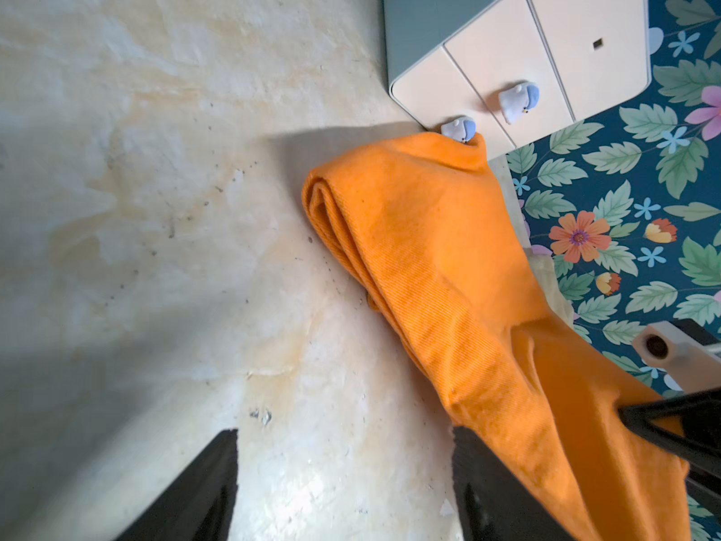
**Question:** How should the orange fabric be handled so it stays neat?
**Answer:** Grip it gently by the folded layers and move it slowly so that it doesn't unfold or bunch up.

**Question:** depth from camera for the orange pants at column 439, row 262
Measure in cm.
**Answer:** Close to 18.2cm.

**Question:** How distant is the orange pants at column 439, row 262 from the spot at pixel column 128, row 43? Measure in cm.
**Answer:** Approximately 17.7cm.

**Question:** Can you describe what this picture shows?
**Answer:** A folded orange cloth item lies on a pale, marbled surface, held at one end by a black gripper, with a small cabinet with light-coloured fronts and dark floral wallpaper behind it.

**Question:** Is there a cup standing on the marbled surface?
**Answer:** No, there is no cup in view.

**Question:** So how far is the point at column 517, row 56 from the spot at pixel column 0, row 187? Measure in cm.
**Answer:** Around 30.4cm.

